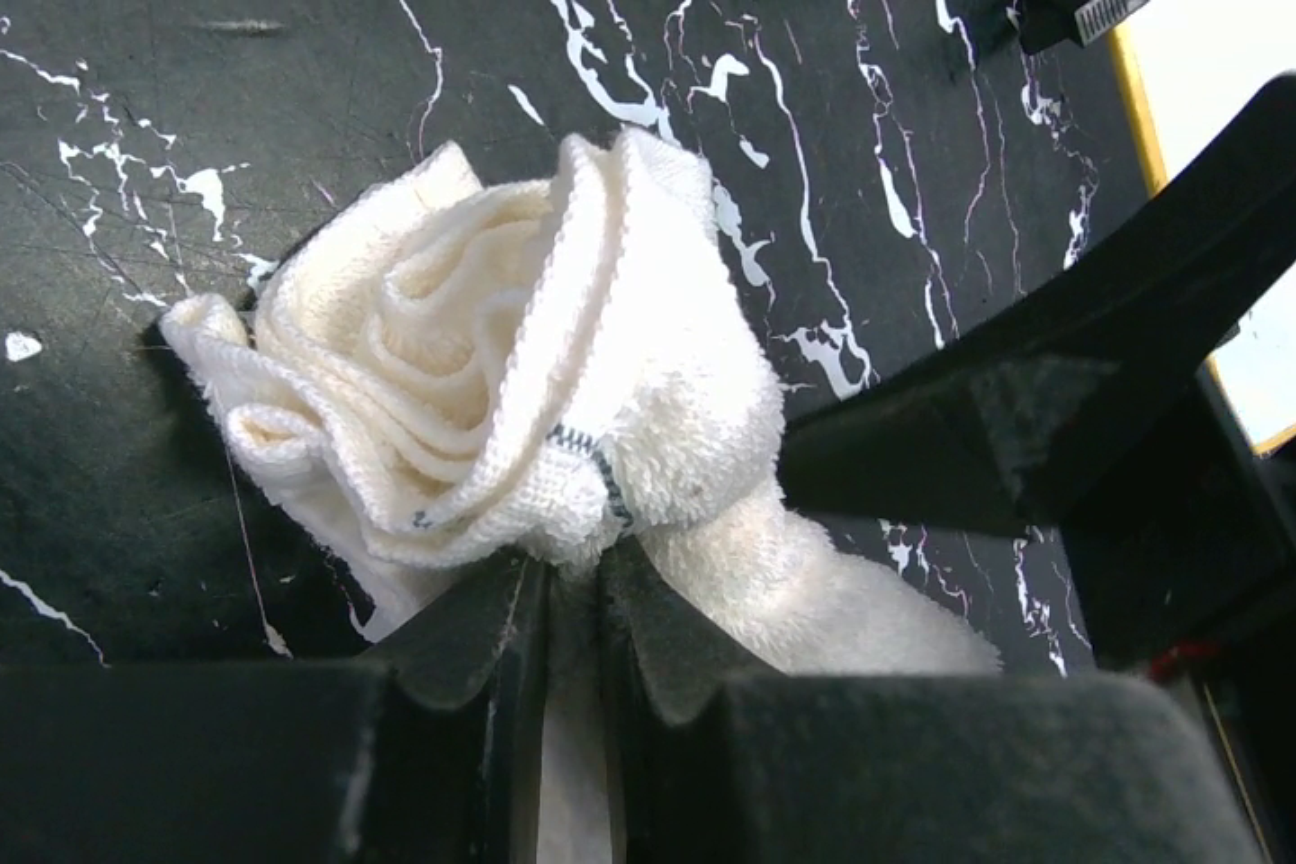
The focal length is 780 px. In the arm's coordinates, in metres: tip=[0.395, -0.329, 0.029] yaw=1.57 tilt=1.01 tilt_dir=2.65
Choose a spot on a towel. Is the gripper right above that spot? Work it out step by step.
Towel: pixel (431, 305)
Going straight down, the gripper lands at: (573, 537)
Error right in the picture ≈ -0.035 m
Error up in the picture ≈ 0.040 m
Picture right, in the arm's axes = (cos(yaw), sin(yaw)) = (cos(1.57), sin(1.57)) = (0.001, 1.000)
Picture up, in the arm's axes = (-sin(yaw), cos(yaw)) = (-1.000, 0.001)
Move = error right × picture right + error up × picture up = -0.035 × (0.001, 1.000) + 0.040 × (-1.000, 0.001) = (-0.040, -0.035) m
New position = tip + move = (0.395, -0.329) + (-0.040, -0.035) = (0.355, -0.364) m
Distance to move = √((-0.040)² + (-0.035)²) = 0.053 m
Lined up (within 0.02 m)? 0.053 ≥ 0.02, so no
